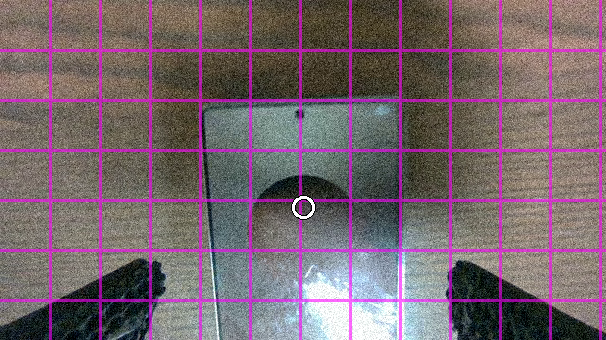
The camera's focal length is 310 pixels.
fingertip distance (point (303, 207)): 28 mm
